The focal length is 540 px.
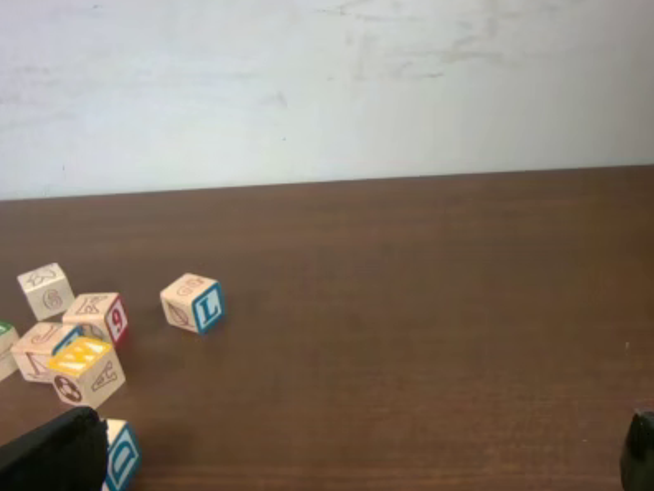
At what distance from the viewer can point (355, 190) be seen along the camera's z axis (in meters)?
0.611

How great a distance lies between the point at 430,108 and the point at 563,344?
324mm

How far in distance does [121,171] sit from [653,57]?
61.0cm

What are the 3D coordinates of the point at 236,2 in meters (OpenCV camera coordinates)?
(-0.090, -0.246, 0.546)

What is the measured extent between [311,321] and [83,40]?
1.312 feet

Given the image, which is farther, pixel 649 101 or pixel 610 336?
pixel 649 101

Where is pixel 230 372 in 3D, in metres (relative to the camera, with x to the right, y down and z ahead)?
(-0.064, 0.086, 0.367)

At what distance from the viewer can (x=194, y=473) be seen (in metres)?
0.299

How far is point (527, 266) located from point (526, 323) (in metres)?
0.077

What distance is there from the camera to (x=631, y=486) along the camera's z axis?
8.9 cm

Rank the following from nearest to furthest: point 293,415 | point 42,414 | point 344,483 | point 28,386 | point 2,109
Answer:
point 344,483 < point 293,415 < point 42,414 < point 28,386 < point 2,109

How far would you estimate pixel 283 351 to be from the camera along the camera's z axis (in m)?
0.381

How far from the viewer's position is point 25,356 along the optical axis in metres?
0.362

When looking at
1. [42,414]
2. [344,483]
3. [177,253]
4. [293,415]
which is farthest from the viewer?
[177,253]

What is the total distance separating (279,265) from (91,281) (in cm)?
16.6

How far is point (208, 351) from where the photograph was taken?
0.389 metres

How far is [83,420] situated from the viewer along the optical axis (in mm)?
91

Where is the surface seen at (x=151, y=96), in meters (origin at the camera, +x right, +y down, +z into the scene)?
(-0.192, -0.163, 0.600)

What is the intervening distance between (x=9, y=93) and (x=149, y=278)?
300mm

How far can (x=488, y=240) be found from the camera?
0.488 metres

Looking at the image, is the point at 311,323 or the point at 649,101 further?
the point at 649,101

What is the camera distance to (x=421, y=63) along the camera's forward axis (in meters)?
0.566

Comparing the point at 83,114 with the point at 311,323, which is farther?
the point at 83,114
